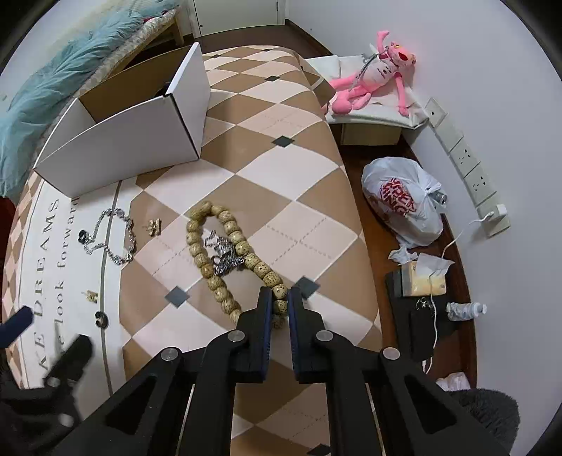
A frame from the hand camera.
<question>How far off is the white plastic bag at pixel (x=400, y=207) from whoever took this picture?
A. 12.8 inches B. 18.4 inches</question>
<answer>B. 18.4 inches</answer>
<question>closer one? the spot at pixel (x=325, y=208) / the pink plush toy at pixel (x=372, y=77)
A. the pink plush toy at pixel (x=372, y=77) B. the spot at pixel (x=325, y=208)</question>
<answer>B. the spot at pixel (x=325, y=208)</answer>
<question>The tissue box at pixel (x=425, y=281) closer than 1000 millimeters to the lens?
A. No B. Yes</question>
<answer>B. Yes</answer>
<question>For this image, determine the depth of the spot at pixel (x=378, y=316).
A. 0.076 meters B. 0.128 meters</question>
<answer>B. 0.128 meters</answer>
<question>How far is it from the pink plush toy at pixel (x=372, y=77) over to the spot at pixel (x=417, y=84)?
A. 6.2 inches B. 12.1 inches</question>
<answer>A. 6.2 inches</answer>
